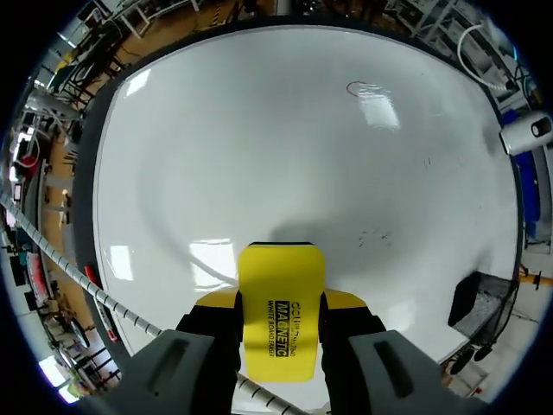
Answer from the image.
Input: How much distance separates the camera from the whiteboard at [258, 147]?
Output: 15.8 cm
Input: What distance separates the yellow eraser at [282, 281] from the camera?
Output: 9.2 cm
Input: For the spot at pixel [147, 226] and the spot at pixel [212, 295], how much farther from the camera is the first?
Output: 6.9 cm
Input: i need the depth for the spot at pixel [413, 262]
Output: 14.9 cm
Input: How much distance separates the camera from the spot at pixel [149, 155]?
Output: 16.1 cm
